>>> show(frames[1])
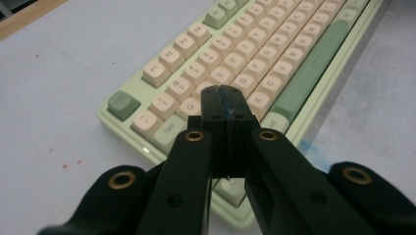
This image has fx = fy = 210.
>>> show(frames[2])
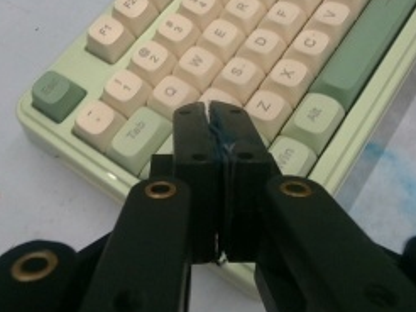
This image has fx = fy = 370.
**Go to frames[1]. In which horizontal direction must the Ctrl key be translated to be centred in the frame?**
right

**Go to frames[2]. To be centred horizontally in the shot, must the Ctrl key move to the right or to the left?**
right

